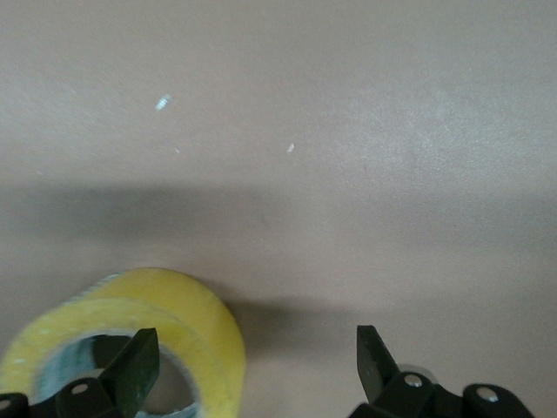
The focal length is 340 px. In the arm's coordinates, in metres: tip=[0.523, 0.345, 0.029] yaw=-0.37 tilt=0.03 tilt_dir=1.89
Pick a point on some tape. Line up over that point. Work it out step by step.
Tape: at (197, 331)
Where the gripper would land: (262, 310)
Gap right in the image ≈ -0.027 m
Gap up in the image ≈ 0.006 m (as if seen from straight overhead; perspective puts the point's pixel below the landing spot)
Image right, in the arm's axes = (cos(yaw), sin(yaw)) = (cos(-0.37), sin(-0.37)) = (0.932, -0.362)
Image up, in the arm's axes = (-sin(yaw), cos(yaw)) = (0.362, 0.932)
Move = gap right × image right + gap up × image up = -0.027 × (0.932, -0.362) + 0.006 × (0.362, 0.932) = (-0.023, 0.015) m
Target = tip + move = (0.523, 0.345) + (-0.023, 0.015) = (0.500, 0.360) m
Distance to move = √((-0.023)² + 0.015²) = 0.027 m
Lined up before moving (within 0.02 m)? 0.027 ≥ 0.02, so no
